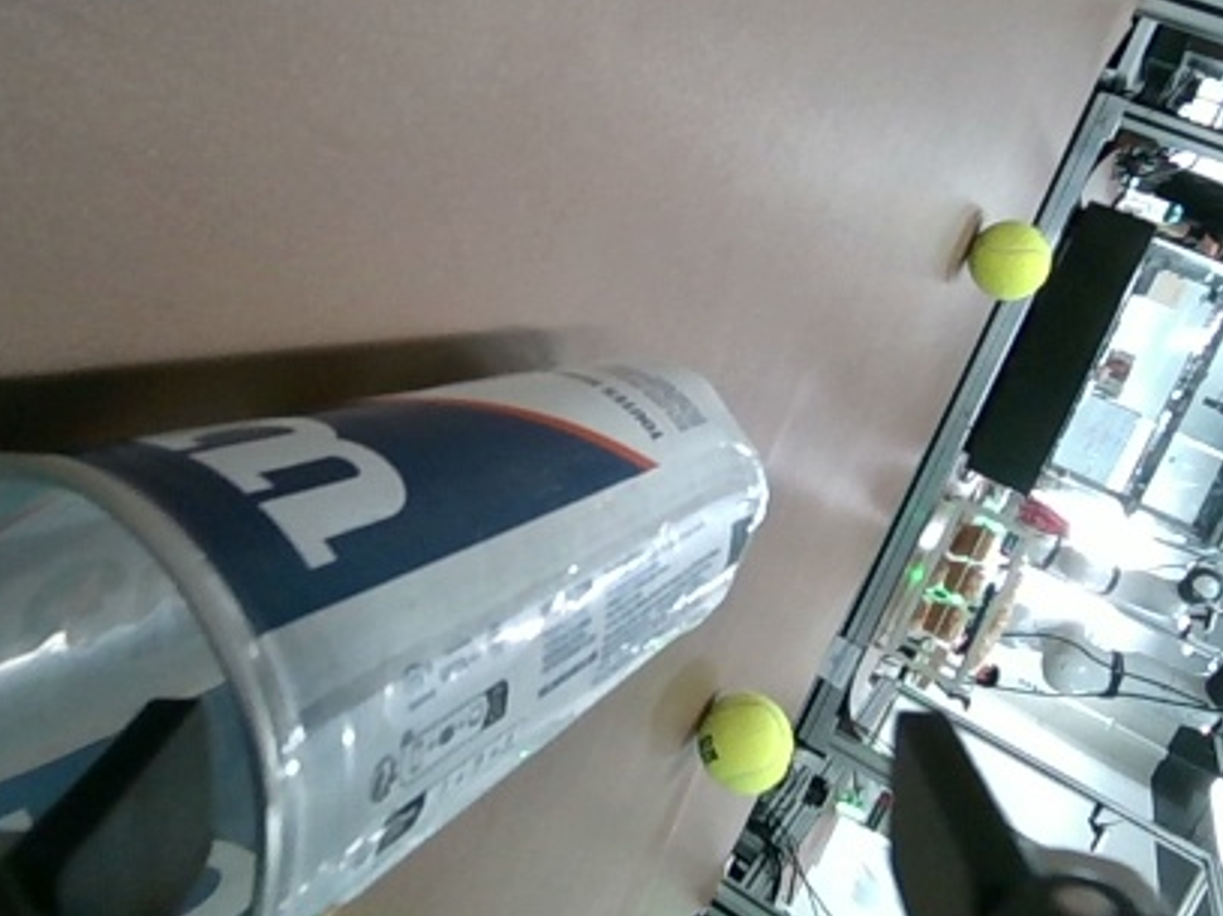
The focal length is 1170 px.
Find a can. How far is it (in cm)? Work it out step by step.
Position in the image: (407, 584)
Edges: (261, 422), (335, 906)
Span in pixels = √((335 - 261)² + (906 - 422)²) = 490 px
Real span ≈ 6.7 cm
Depth = focal length · real span / span in pixels = 1170 · 6.7 / 490 = 16.0 cm
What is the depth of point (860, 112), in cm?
49.4
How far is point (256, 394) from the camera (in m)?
0.209
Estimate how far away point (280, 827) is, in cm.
13.6
